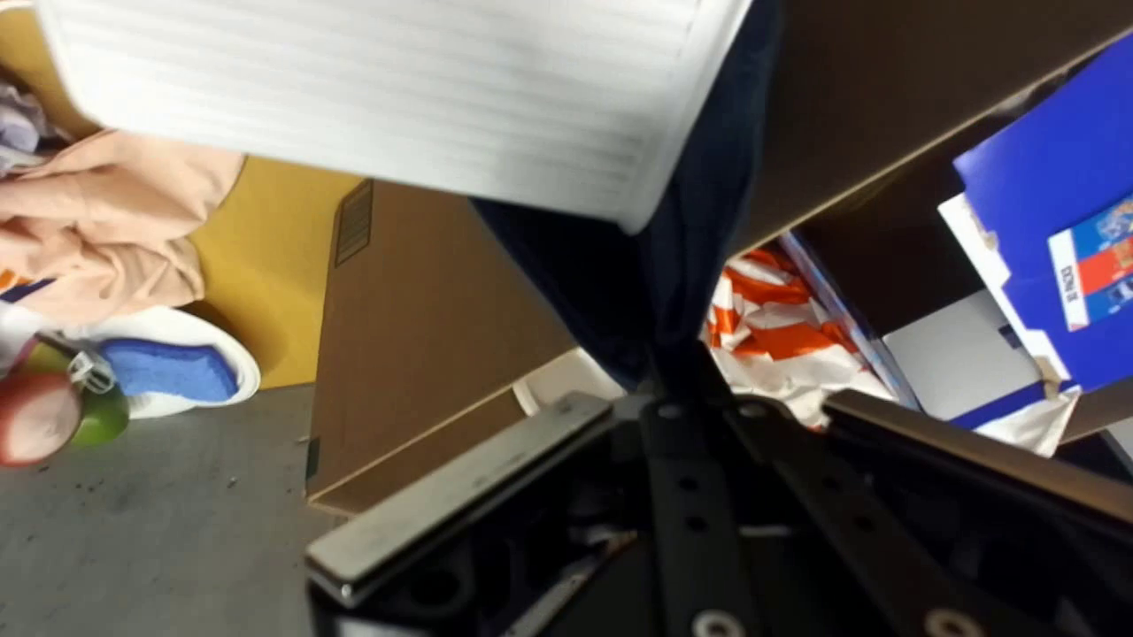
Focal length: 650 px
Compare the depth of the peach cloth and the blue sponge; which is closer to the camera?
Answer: the peach cloth
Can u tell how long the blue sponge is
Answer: Looks like 111 mm.
